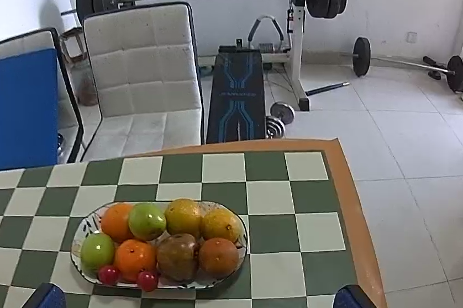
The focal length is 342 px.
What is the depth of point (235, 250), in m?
0.454
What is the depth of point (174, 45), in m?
1.114
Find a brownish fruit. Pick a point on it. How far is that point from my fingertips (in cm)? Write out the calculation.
Where the fingertips would meet: at (200, 284), depth ~ 12.9 cm
Brownish fruit: at (177, 256), depth ~ 44.8 cm
Forward = object depth - fingertip depth = 44.8 - 12.9 = 31.9 cm
Right of the fingertips ~ -2.8 cm
Down from the fingertips ~ 5.1 cm
Straight-line distance = sqrt(forward**2 + right**2 + down**2) = sqrt(31.9**2 + (-2.8)**2 + 5.1**2) = 32.4 cm
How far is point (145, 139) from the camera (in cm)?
119.8
